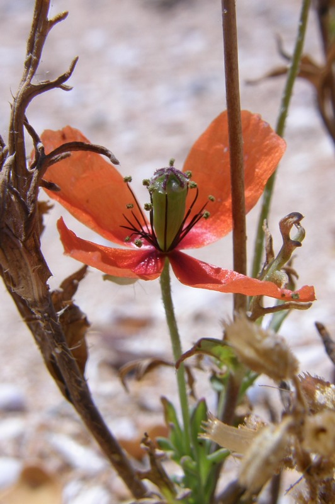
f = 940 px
In the real world, how wide is the red poppy flower at (193, 232)? Answer in a sentence.
Answer:
My estimate is 0.045 m.
How far is the green stem segment at (177, 352) from where the picture was taken? Tell me briefly.
Answer:
0.209 m from the camera.
closer to camera: the red poppy flower at (193, 232) or the orange petal at (230, 280)? Answer in a sentence.
Answer:
The nearer one is the orange petal.
gripper aperture needed for the green seed pod at (168, 204)? Answer in a sentence.
Answer:
I'd put it at 0.007 m.
How far away from the viewer does the withered leaf at (70, 323) sit? Answer in a sentence.
Answer:
I'd estimate 0.202 m.
